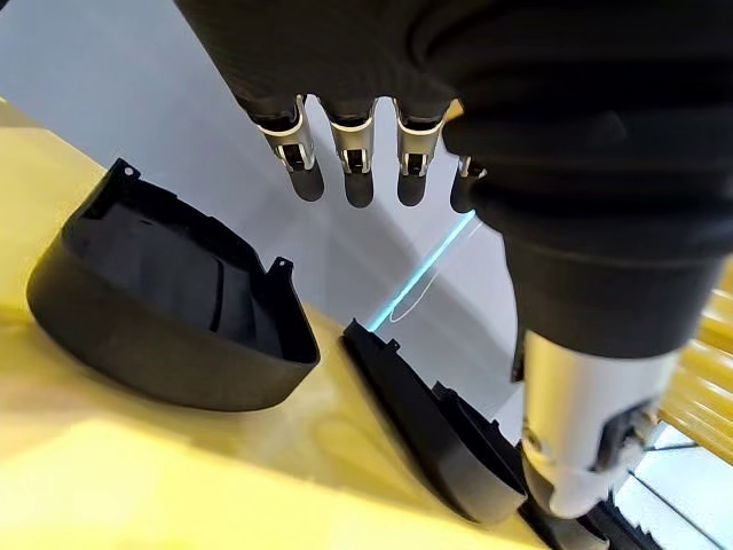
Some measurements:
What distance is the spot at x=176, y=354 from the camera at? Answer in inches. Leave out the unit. 5.6
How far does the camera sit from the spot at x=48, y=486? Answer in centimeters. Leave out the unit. 9.5
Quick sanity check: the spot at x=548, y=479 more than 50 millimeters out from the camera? yes
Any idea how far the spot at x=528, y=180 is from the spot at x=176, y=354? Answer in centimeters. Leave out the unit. 13.9
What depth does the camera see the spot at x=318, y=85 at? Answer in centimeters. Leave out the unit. 7.7
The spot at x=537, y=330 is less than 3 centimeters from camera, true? no
